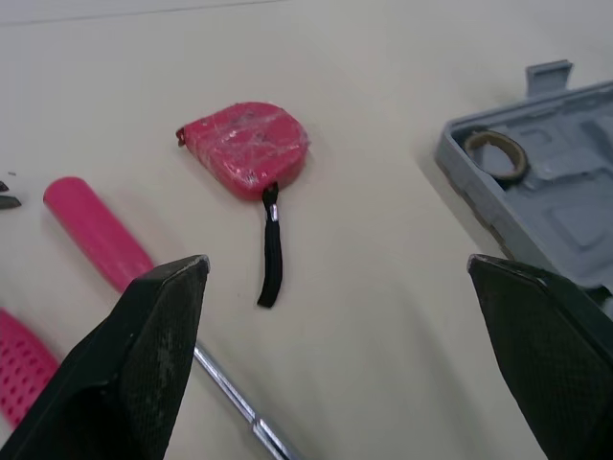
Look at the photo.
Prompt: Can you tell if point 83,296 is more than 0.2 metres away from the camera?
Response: No.

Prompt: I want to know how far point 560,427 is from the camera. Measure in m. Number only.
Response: 0.067

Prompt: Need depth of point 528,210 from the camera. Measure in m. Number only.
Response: 0.216

